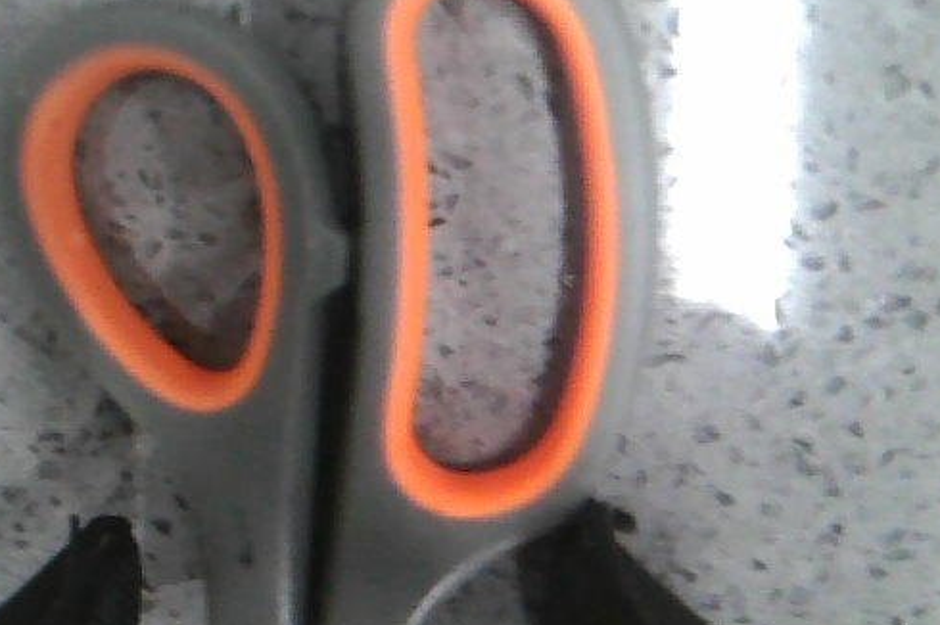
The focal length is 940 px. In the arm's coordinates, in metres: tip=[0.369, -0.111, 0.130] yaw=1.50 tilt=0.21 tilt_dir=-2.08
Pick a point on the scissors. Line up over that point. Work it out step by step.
Scissors: pixel (334, 526)
Going straight down, the gripper lands at: (350, 566)
Offset right in the picture ≈ -0.002 m
Offset up in the picture ≈ 0.005 m
Picture right, in the arm's axes = (cos(yaw), sin(yaw)) = (cos(1.50), sin(1.50)) = (0.071, 0.997)
Picture up, in the arm's axes = (-sin(yaw), cos(yaw)) = (-0.997, 0.071)
Move = offset right * picture right + offset up * picture up = -0.002 * (0.071, 0.997) + 0.005 * (-0.997, 0.071) = (-0.005, -0.002) m
New position = tip + move = (0.369, -0.111) + (-0.005, -0.002) = (0.364, -0.113) m
Distance to move = sqrt((-0.005)^2 + (-0.002)^2) = 0.005 m
Lined up before the move (within 0.02 m)? 0.005 < 0.02, so yes
